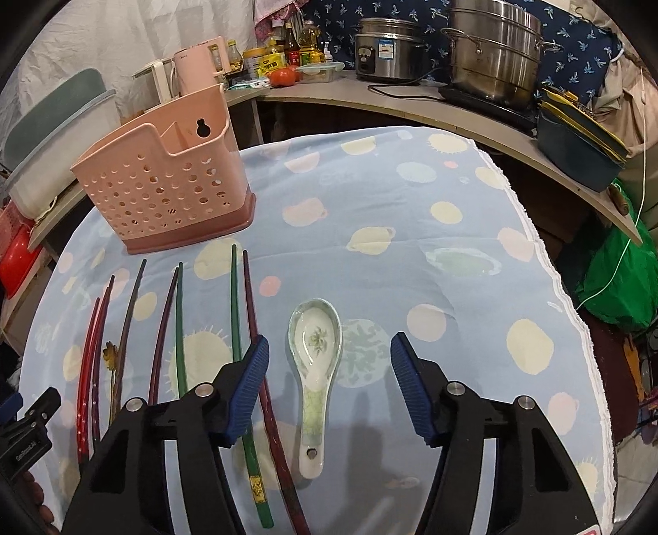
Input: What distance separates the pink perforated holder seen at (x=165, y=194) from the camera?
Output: Around 7.8 inches
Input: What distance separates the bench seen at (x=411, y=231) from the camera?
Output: Around 8.9 inches
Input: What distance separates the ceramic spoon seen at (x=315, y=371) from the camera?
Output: Around 6.4 inches
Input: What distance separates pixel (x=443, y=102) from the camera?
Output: Around 20.7 inches
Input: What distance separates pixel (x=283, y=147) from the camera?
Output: Around 13.1 inches
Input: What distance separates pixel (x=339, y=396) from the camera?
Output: Around 5.9 inches
